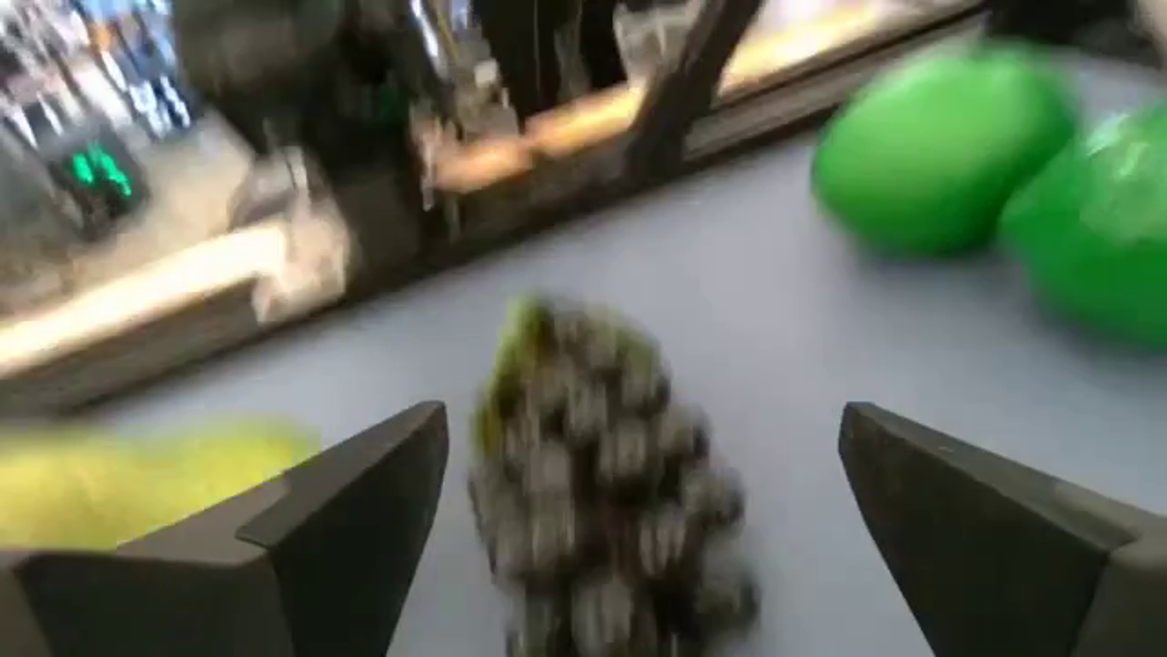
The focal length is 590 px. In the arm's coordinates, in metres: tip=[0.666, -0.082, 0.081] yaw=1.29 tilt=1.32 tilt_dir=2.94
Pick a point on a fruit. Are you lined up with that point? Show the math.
Fruit: pixel (958, 125)
Going straight down, the gripper lands at: (710, 627)
Error right in the image ≈ 0.112 m
Error up in the image ≈ 0.117 m
Image right, in the arm's axes = (cos(yaw), sin(yaw)) = (cos(1.29), sin(1.29)) = (0.277, 0.961)
Image up, in the arm's axes = (-sin(yaw), cos(yaw)) = (-0.961, 0.277)
Move = error right × image right + error up × image up = 0.112 × (0.277, 0.961) + 0.117 × (-0.961, 0.277) = (-0.081, 0.140) m
New position = tip + move = (0.666, -0.082) + (-0.081, 0.140) = (0.585, 0.058) m
Length of the move = √((-0.081)² + 0.140²) = 0.162 m
Lined up (within 0.02 m)? 0.162 ≥ 0.02, so no
